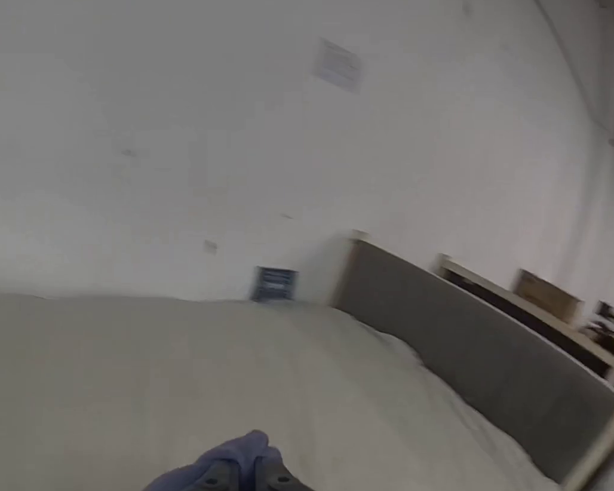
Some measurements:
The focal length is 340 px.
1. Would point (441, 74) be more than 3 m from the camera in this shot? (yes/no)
No
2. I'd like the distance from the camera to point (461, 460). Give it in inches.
25.5 in
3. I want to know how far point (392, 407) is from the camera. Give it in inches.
30.8 in
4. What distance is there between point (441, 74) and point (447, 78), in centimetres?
5.4 cm
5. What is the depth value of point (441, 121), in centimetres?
165.5 cm
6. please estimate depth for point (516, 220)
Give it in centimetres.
244.5 cm
